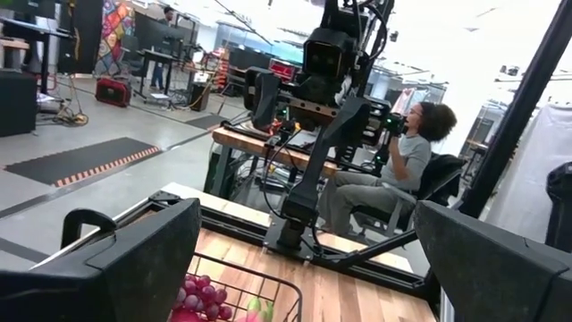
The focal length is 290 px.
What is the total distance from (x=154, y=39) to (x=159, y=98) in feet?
3.11

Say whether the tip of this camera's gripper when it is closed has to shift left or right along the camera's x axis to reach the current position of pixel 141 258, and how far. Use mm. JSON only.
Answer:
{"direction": "left", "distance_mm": 46}

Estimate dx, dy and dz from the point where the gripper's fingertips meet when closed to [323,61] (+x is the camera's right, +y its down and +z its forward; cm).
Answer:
(3.4, -14.6, 25.2)

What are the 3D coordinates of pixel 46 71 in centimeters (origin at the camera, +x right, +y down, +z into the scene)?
(-279.3, -106.7, 331.3)

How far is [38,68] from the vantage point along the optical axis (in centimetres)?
327.6

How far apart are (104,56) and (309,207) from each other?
5.22 m

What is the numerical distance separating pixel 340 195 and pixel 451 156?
2.976 feet

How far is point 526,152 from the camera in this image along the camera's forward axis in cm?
259.6

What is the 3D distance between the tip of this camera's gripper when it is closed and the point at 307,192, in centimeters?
57.2

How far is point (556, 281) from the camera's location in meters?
0.06

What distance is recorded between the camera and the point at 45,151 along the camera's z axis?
2.52 metres

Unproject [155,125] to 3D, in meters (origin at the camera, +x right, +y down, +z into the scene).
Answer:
(-1.820, -0.517, 3.978)

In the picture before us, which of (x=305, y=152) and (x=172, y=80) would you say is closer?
(x=305, y=152)

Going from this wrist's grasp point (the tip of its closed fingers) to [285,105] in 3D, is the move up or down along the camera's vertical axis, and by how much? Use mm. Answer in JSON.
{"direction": "up", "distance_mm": 96}

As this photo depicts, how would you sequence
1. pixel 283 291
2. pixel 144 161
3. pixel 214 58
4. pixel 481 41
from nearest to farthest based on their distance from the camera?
pixel 283 291 → pixel 144 161 → pixel 481 41 → pixel 214 58

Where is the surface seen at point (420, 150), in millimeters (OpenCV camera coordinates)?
(879, -82, 1906)

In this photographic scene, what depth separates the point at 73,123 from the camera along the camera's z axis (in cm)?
325.5

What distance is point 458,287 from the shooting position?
0.08 metres

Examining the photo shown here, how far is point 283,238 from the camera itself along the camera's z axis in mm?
711

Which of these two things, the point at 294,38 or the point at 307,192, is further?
the point at 294,38

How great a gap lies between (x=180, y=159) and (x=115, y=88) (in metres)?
2.04

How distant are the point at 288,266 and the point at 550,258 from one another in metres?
0.65

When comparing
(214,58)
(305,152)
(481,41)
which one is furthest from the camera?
(214,58)

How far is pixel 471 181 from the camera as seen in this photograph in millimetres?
643

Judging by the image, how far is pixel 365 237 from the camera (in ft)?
7.14

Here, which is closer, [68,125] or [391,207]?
[391,207]

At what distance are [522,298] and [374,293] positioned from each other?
0.68 metres
